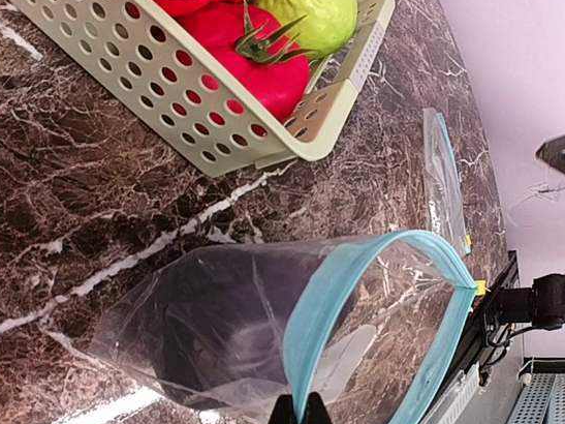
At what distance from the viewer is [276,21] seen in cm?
17.4

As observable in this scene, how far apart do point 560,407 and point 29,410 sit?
0.90m

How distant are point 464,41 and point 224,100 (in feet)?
2.57

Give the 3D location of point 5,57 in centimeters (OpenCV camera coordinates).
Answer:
(-14.6, -8.2, 13.5)

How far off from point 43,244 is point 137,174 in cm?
6.3

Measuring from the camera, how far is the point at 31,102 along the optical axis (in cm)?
14.5

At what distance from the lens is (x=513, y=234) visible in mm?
684

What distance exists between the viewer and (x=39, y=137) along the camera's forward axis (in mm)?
147

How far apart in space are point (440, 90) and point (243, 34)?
45.1 centimetres

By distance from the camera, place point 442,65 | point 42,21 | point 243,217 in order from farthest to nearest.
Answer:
point 442,65 → point 243,217 → point 42,21

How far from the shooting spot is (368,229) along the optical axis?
0.31m

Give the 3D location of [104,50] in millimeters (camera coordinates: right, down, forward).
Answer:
(-84, -76, 141)

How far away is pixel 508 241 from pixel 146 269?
785 mm

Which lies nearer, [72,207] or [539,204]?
[72,207]

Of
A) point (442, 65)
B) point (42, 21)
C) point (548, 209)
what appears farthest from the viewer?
point (548, 209)

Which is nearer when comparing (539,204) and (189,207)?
(189,207)

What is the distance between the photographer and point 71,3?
0.12 meters

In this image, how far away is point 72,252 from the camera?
15.3 centimetres

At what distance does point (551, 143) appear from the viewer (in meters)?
0.18

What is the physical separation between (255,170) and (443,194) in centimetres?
28.8

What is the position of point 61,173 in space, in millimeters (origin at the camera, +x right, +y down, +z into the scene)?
(-111, -20, 154)

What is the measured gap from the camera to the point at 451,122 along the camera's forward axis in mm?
503
